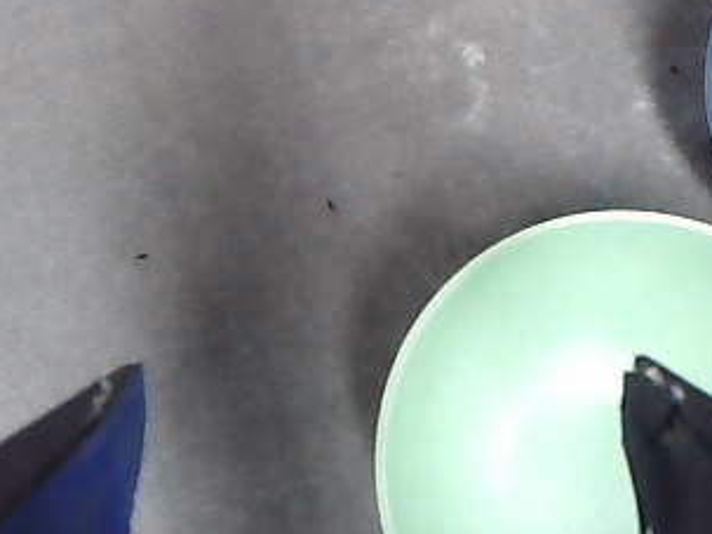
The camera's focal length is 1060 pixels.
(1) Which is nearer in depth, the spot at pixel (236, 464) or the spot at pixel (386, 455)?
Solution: spot at pixel (386, 455)
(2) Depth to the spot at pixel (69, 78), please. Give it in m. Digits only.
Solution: 0.436
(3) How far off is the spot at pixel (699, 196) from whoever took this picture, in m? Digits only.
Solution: 0.405
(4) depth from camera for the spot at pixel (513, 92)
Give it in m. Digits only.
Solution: 0.423
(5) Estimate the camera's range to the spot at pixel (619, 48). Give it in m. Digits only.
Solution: 0.426
